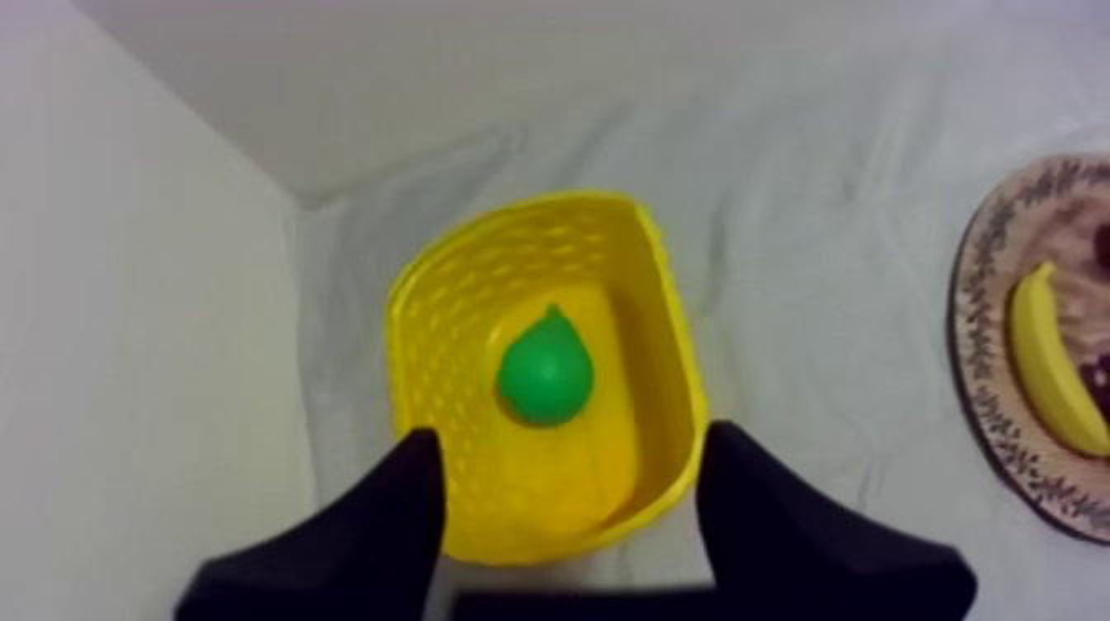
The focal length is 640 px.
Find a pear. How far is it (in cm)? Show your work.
Location: (545, 372)
Opposite edges: (511, 412), (581, 342)
Size in pixels = √((581 − 511)² + (412 − 342)²) = 99 px
Real size ≈ 6.7 cm
Depth = focal length × real size ÷ size in pixels = 640 × 6.7 ÷ 99 = 43.3 cm
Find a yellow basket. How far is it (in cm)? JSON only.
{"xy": [433, 339], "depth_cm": 48.0}
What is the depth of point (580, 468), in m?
0.473
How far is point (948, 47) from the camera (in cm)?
50.2
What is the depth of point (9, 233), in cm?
28.7
